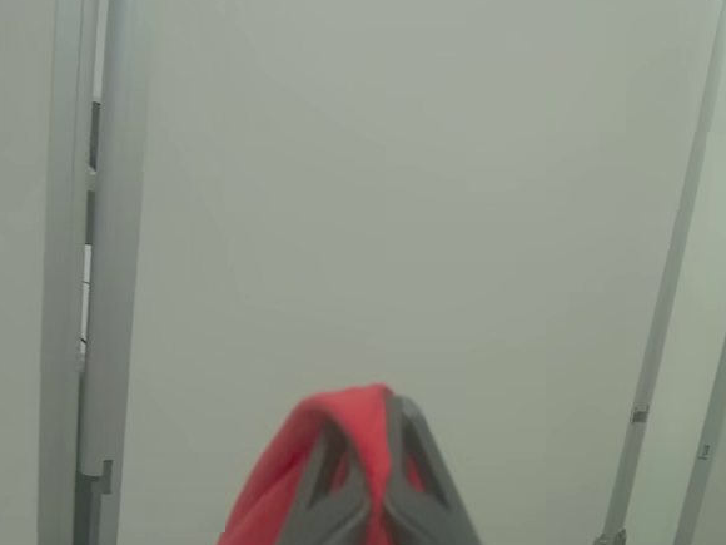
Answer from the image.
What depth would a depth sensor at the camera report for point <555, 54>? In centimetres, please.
Its depth is about 87.2 cm.
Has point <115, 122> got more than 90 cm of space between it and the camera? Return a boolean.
False
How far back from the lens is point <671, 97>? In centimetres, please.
Roughly 107.3 cm.
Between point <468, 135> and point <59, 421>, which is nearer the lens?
Point <59, 421> is nearer the lens.
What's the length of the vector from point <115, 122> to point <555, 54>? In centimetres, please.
Roughly 59.8 cm.
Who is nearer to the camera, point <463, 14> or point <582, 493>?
Point <463, 14> is nearer.
